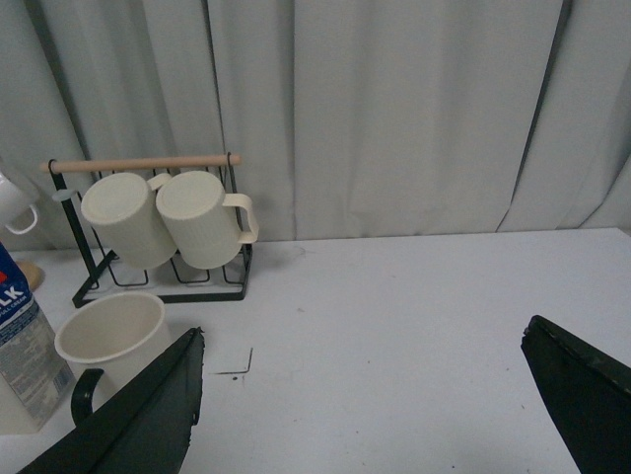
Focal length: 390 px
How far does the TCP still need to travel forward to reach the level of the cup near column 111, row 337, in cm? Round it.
23 centimeters
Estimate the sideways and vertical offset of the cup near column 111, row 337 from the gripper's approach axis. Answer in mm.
left: 223 millimeters; down: 222 millimeters
